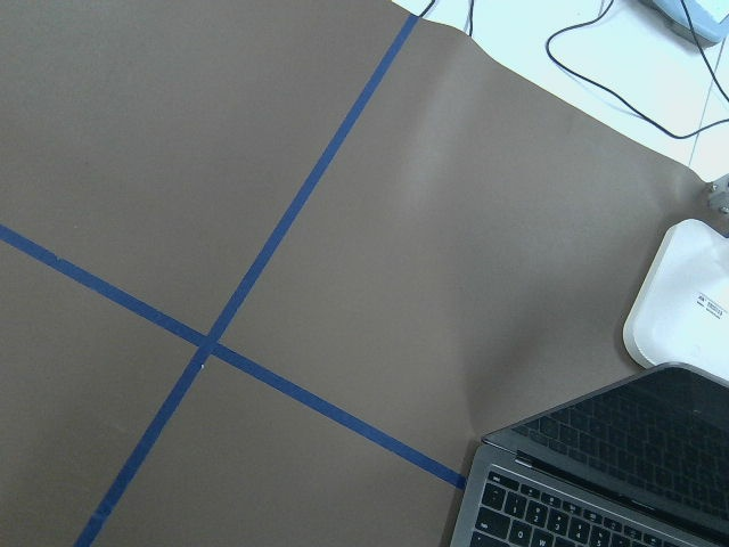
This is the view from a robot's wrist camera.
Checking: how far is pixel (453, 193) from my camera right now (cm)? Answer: 50.3 cm
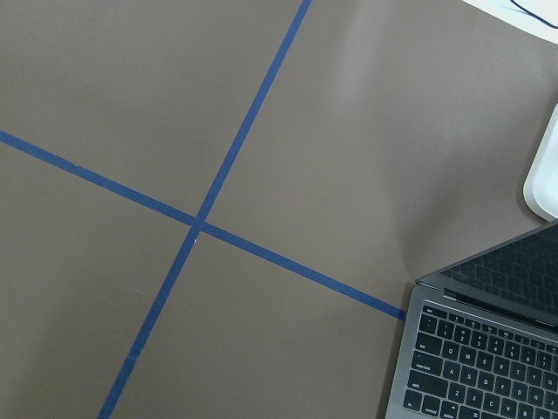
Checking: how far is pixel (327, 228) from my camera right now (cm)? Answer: 42.7 cm
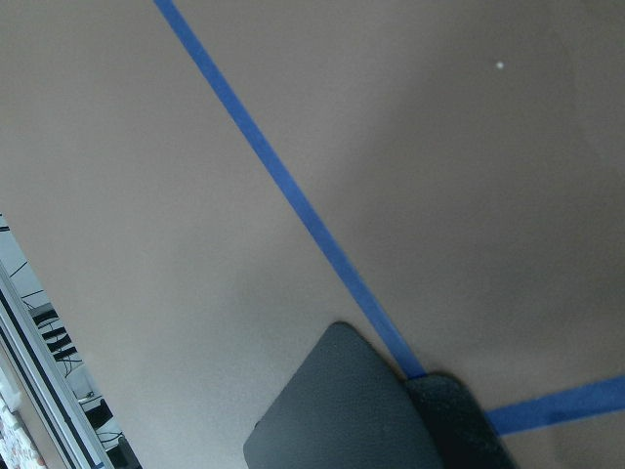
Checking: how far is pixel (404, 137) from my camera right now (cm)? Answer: 15.4 cm
